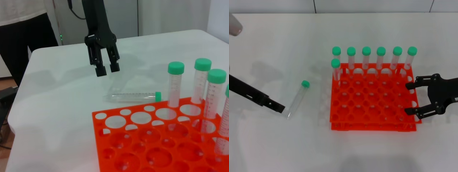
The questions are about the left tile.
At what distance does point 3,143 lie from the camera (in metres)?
1.51

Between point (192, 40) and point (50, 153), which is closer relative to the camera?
point (50, 153)

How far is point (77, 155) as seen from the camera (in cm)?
34.6

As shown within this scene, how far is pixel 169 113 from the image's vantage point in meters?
0.32

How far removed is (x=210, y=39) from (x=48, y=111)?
598 millimetres

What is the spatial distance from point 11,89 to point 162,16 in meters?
1.33

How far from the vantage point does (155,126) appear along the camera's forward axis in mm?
303

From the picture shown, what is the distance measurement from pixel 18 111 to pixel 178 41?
1.814 feet

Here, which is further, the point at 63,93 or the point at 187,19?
the point at 187,19

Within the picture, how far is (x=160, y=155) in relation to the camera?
10.28 inches

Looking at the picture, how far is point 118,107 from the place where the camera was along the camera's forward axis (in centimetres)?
45.1

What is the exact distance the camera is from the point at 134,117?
14.81 inches

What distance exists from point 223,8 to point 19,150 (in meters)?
0.71

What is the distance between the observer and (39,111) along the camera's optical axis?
0.45 m

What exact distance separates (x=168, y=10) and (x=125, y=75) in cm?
101.7

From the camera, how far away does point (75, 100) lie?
18.86 inches

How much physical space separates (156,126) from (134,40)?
0.54 metres

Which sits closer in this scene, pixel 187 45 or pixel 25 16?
pixel 187 45

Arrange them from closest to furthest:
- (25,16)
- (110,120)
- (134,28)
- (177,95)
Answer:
(177,95)
(110,120)
(25,16)
(134,28)

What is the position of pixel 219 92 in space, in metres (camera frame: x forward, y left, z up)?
(0.275, -0.128, -0.008)

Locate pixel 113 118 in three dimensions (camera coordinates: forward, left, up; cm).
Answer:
(40.6, 0.1, -5.8)

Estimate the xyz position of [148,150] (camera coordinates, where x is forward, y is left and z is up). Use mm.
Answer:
(264, -40, -77)

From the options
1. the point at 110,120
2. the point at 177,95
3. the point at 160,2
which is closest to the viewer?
the point at 177,95
